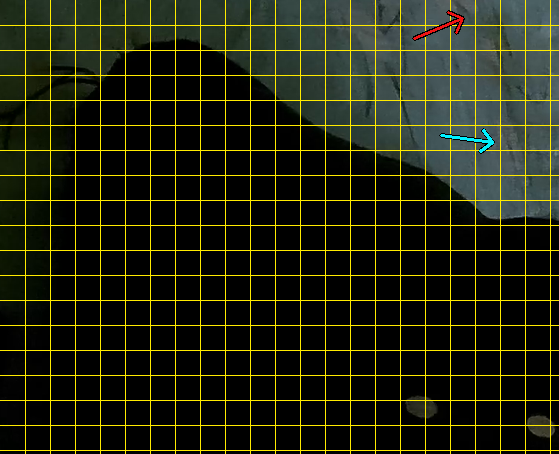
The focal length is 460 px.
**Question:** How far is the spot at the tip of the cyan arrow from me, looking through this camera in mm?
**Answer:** ~279 millimeters

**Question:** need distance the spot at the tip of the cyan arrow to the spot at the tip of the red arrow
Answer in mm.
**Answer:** ~93 millimeters

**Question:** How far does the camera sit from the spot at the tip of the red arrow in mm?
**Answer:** ~291 millimeters

